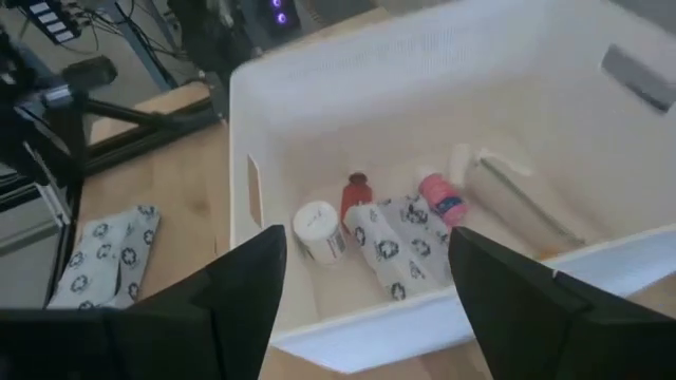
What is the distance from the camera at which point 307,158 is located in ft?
1.571

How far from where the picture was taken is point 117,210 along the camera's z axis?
597mm

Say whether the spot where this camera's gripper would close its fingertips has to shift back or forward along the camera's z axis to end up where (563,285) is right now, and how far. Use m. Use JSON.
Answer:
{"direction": "back", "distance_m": 0.041}

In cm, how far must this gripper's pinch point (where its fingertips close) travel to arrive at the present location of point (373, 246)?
28.0

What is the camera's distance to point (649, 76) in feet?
0.972

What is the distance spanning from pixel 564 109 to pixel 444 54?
15.2 centimetres

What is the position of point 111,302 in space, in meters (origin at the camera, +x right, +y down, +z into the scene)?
(-0.291, 0.151, 0.434)

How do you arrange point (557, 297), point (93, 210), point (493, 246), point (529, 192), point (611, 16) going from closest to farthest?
point (557, 297) → point (493, 246) → point (611, 16) → point (529, 192) → point (93, 210)

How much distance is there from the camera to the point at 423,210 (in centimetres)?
44.0

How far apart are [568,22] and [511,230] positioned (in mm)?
235

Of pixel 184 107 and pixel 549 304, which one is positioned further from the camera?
pixel 184 107

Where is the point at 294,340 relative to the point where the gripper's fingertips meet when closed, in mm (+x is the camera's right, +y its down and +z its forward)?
(-38, 79, 104)

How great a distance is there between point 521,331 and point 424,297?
122mm

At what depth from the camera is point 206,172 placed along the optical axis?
0.613 meters

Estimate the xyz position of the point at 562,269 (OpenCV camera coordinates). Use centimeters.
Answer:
(13.2, 4.9, 19.8)

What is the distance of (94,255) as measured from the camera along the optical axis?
47.0 cm

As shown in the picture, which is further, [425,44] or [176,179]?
[176,179]

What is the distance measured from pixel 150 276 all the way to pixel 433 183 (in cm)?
42.5

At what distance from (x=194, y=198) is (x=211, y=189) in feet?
0.104

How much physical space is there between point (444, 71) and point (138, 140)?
602mm

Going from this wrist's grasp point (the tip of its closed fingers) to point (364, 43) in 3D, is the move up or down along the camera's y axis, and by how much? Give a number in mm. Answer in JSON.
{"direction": "up", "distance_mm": 174}

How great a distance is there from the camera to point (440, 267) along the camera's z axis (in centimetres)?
37.4

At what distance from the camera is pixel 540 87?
0.410 metres

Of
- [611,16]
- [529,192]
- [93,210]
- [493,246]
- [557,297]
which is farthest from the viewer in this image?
[93,210]

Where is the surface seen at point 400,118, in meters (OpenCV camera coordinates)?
(0.086, -0.090, 0.457)

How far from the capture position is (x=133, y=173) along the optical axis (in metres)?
0.656

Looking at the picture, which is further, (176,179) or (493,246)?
(176,179)
